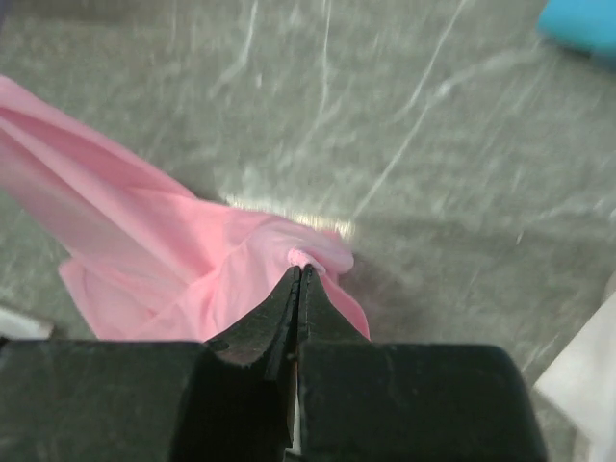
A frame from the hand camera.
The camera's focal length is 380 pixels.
[request] Please report the distance between the lens and the spot at (569,30).
[reply] 15 in.
[request] Does the spot at (486,188) or the spot at (256,22) sit farther from the camera?
[reply] The spot at (256,22).
[request] I'd like the distance from the camera to the spot at (34,317).
[reply] 20 in.
[request] For this image, is the camera closer to the spot at (437,302) or not, when compared with the spot at (568,352)? True or false?
[reply] False.
[request] How far is the spot at (455,220) to the spot at (486,188)?
[reply] 2 in.
[request] Estimate how far from the lens the spot at (455,220) is.
[reply] 16 in.
